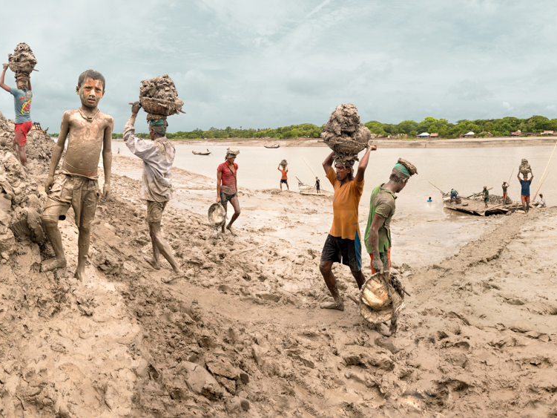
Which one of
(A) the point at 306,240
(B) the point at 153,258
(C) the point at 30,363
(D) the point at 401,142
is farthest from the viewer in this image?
(D) the point at 401,142

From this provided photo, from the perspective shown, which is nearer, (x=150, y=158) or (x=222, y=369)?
(x=222, y=369)

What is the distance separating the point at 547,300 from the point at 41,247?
218 inches

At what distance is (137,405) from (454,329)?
334 centimetres

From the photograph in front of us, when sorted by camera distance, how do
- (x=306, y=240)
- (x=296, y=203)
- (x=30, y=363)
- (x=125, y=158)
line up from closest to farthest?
(x=30, y=363) → (x=306, y=240) → (x=296, y=203) → (x=125, y=158)

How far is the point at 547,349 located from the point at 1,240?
4.76m

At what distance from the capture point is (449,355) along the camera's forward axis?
3990 mm

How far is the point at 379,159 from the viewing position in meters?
40.1

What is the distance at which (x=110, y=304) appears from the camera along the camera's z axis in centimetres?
330

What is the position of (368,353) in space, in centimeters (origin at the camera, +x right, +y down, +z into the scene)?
(83, 134, 388)

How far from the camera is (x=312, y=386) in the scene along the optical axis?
335 centimetres

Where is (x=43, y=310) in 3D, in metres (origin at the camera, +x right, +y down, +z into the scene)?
(-1.70, 0.73, 2.80)

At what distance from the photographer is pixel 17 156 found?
652 centimetres

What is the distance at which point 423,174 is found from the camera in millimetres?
28208

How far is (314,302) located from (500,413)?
221cm

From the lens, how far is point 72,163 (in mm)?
3277

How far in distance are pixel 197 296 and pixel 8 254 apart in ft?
7.28

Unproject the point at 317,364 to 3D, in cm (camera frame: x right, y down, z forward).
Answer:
(34, 136, 364)

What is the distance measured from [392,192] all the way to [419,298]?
1.97 meters

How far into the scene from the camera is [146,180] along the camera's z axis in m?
4.71

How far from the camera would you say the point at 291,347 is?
3773 mm

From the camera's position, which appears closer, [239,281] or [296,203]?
[239,281]

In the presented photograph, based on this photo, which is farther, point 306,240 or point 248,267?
point 306,240
